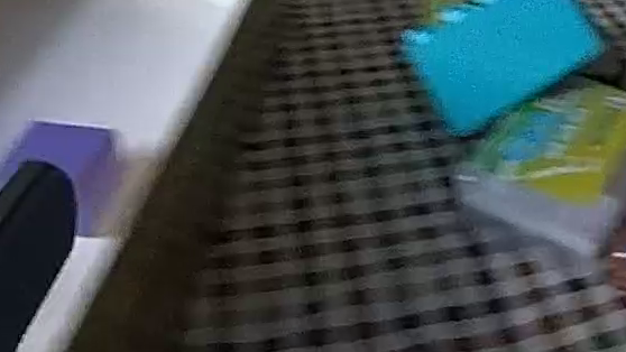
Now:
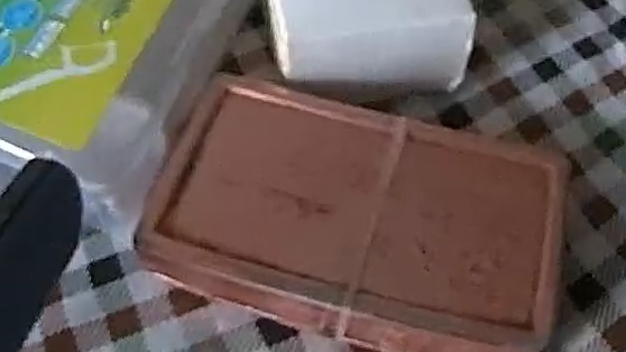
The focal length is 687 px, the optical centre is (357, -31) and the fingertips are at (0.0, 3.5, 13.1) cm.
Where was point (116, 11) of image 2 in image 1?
[597, 142]
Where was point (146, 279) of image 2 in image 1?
[605, 290]
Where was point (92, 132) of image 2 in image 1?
[597, 200]
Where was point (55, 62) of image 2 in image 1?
[563, 163]
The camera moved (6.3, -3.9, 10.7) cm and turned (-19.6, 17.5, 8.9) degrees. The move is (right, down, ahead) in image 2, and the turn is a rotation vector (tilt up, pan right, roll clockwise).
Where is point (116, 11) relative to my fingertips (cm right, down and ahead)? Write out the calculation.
In image 1: (597, 142)
Lens distortion: too large to triangulate
Estimated depth ≈ 13.5 cm
Right of the camera ≈ -5.0 cm
Down from the camera ≈ 0.9 cm
Offset = (right, down, depth) - fingertips = (-5.0, 0.9, 13.5) - (0.0, 3.5, 13.1) = (-5.0, -2.6, 0.4) cm
Between the fingers? no
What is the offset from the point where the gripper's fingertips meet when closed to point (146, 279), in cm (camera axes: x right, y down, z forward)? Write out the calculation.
In image 1: (605, 290)
Lens distortion: noticeable, but triangulation still works here
With the camera's turn undone = (605, 290) rotated by (19.6, -17.5, -8.9) degrees = (396, 3)
Parallax in y = 3 - 279 = -276 px
Pixels from centre = 3 - (-31) = 34 px
Depth = (focal length × move down - pixels from centre × move ahead) / parallax = (687 × (-3.9) - 34 × 10.7) / (-276) = (-2679.3 - 363.8) / (-276) = -3043.1 / (-276) = 11.0 cm
Right of the camera ≈ -3.8 cm
Down from the camera ≈ 5.6 cm
Offset = (right, down, depth) - fingertips = (-3.8, 5.6, 11.0) - (0.0, 3.5, 13.1) = (-3.8, 2.1, -2.1) cm
Between the fingers? maybe
